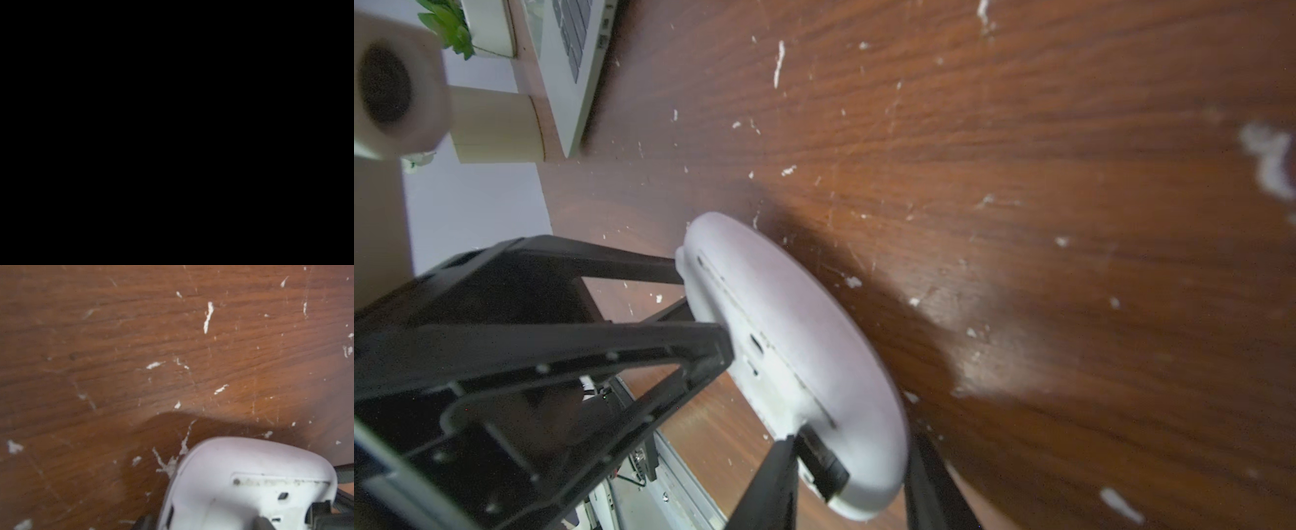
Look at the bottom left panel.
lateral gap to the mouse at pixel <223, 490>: 1 centimeter right
